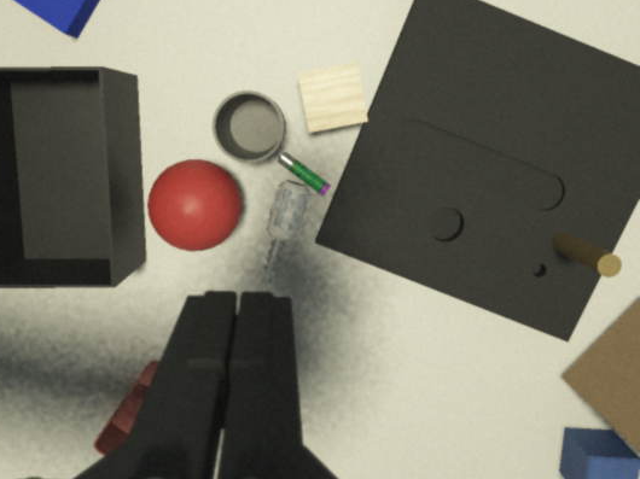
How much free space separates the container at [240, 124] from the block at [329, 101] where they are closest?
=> 0.015 meters
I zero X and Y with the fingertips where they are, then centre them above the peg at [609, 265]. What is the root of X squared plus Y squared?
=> 0.212 meters
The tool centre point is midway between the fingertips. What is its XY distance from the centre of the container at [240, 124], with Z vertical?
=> 0.046 meters
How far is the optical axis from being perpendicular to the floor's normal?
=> 77°
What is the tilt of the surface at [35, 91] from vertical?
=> 90°
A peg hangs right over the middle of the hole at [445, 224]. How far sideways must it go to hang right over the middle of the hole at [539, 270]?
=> 0.081 meters
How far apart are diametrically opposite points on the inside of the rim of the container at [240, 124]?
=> 0.044 meters
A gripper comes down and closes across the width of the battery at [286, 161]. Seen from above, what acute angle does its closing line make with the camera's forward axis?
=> 38°
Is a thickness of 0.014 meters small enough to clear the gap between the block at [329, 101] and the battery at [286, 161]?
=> Yes
